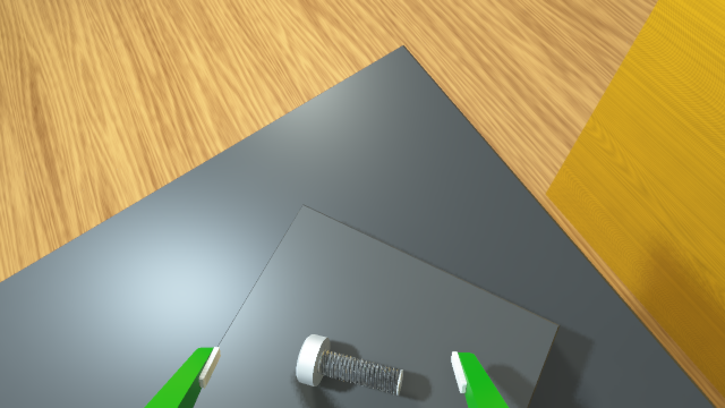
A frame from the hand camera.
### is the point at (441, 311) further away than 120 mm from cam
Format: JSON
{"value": true}

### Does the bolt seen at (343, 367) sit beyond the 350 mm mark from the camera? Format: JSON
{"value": false}

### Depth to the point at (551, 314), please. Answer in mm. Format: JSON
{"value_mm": 225}

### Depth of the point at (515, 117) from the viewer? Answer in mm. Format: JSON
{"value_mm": 1133}

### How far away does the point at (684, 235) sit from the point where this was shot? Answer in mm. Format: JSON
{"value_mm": 672}

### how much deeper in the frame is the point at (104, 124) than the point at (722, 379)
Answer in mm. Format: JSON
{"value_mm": 605}

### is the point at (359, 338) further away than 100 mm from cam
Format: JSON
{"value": true}

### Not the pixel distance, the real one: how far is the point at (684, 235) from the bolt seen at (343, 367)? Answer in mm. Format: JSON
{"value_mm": 719}

